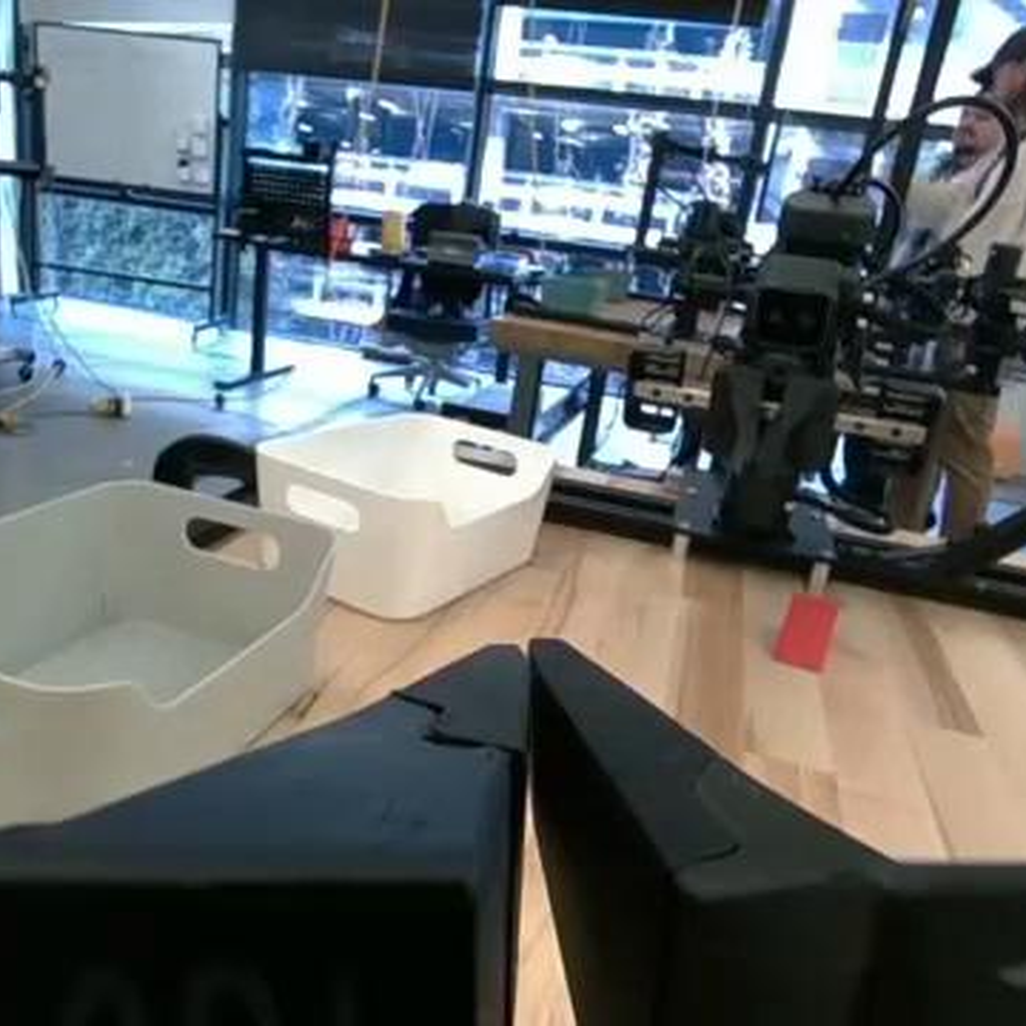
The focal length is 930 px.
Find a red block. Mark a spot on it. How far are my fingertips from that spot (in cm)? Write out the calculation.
Where the fingertips would meet: pixel (522, 683), depth ≈ 11.0 cm
Red block: pixel (805, 642), depth ≈ 57.5 cm
Ahead = object depth - fingertip depth = 57.5 - 11.0 = 46.5 cm
Right of the fingertips ≈ 21.9 cm
Down from the fingertips ≈ 5.6 cm
Total distance = √(ahead² + right² + down²) = √(46.5² + 21.9² + 5.6²) = 51.7 cm
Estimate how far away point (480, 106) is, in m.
4.227
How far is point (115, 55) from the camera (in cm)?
449.8
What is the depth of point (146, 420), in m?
3.783
